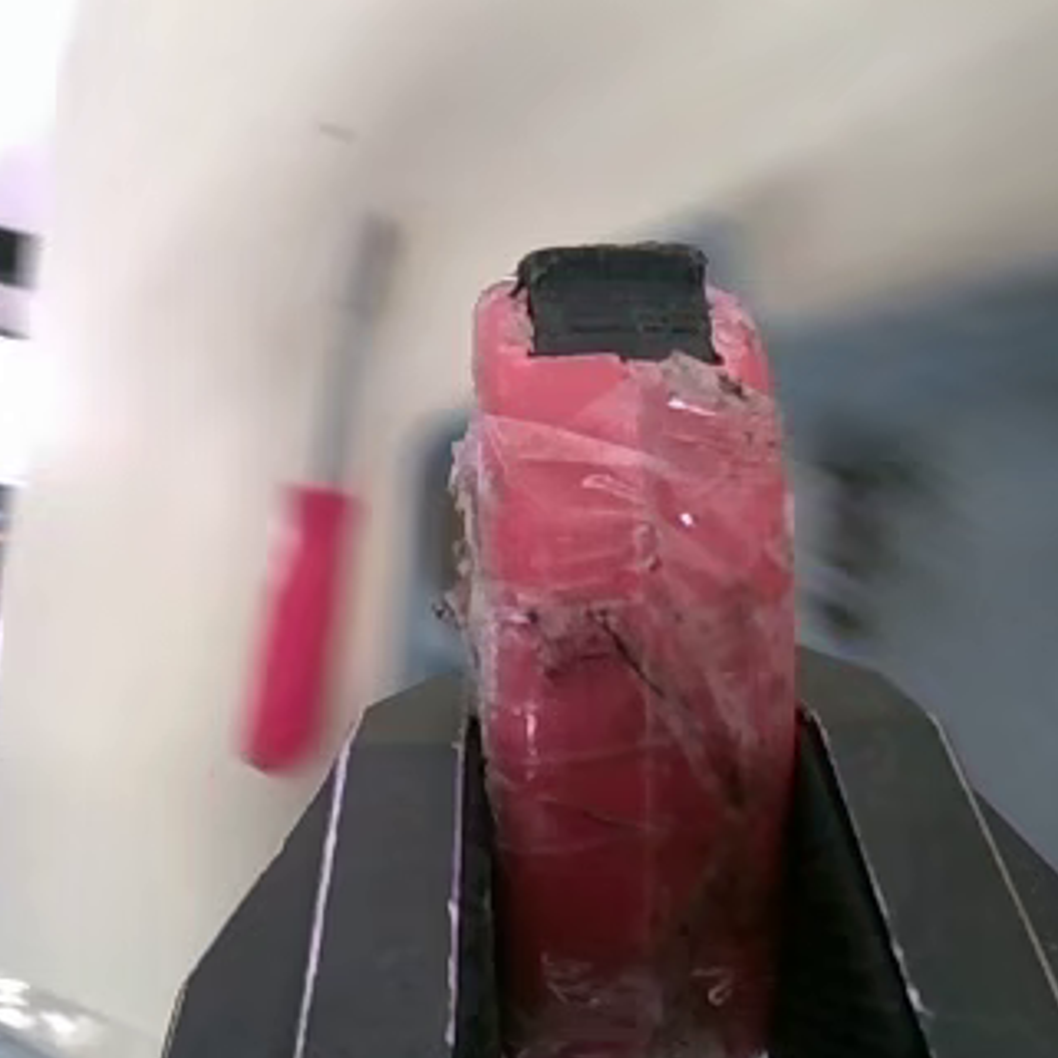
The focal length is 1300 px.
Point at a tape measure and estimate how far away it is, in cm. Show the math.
Pixel: (627, 489)
Edge pixels: (475, 673), (791, 657)
Size in the image = √((791 − 475)² + (673 − 657)²) = 316 px
Physical size ≈ 1.8 cm
Depth = focal length × physical size / size in the image = 1300 × 1.8 / 316 = 7.4 cm
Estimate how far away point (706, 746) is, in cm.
7.1
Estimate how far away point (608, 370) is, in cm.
7.7
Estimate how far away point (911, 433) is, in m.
0.191
